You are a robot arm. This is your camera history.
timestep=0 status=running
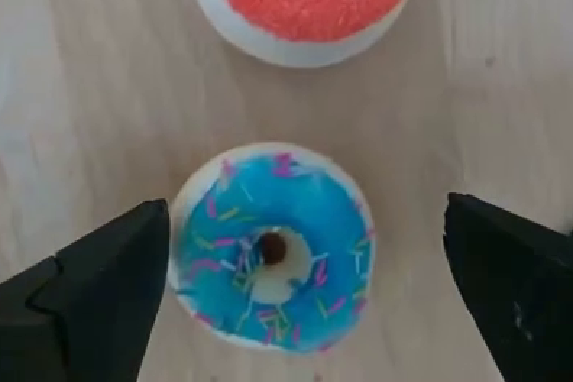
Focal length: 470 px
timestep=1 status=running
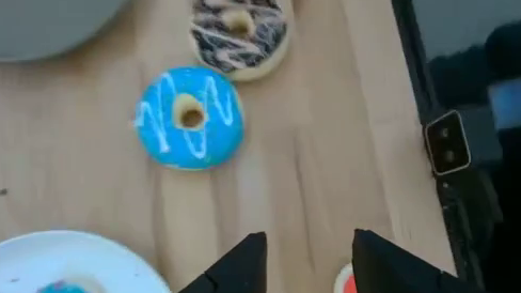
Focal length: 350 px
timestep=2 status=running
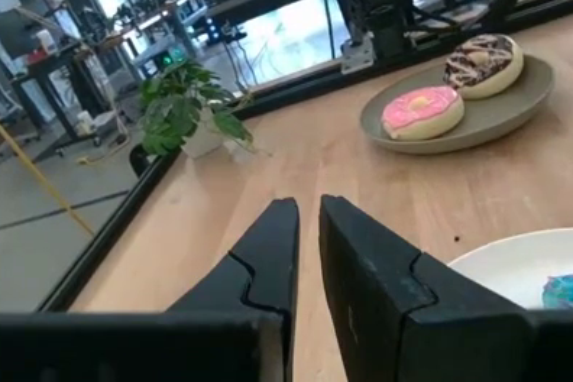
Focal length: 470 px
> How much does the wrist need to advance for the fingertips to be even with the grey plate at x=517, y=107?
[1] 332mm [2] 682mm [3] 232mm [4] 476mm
1
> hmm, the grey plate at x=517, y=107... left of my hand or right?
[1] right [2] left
1
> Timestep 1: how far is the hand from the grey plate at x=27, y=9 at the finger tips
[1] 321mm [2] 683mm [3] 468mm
1
